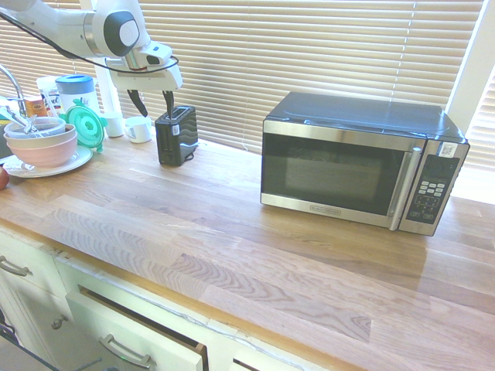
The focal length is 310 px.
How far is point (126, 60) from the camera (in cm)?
75.5
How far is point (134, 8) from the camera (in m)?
0.683
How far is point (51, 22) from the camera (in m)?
0.612
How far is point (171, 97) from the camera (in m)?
0.857
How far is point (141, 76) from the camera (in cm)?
81.0
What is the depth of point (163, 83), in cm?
81.1
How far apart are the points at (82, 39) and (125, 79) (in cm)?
19.2
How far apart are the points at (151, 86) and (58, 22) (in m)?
0.248
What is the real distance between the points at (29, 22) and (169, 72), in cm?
29.5
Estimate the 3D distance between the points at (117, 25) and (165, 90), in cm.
22.5
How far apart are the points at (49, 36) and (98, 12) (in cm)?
11.3
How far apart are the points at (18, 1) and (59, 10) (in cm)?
22.1
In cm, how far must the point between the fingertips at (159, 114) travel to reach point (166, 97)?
8.2
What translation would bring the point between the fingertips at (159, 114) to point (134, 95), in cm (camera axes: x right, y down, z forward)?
-5.6, -4.3, -5.1
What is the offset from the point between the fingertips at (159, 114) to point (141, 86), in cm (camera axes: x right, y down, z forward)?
-2.6, -5.7, -8.4
